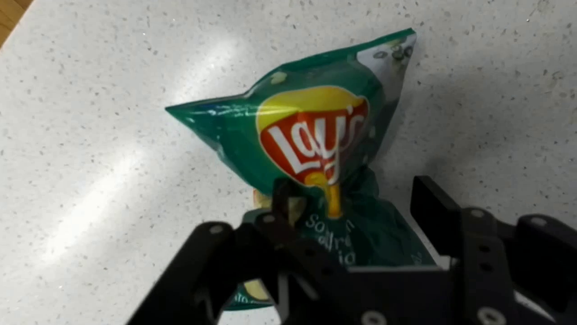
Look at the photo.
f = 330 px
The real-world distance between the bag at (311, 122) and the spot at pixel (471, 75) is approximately 132 millimeters.
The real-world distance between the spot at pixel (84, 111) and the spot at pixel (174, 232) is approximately 101 millimeters.
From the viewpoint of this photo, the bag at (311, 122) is 131 millimeters away.
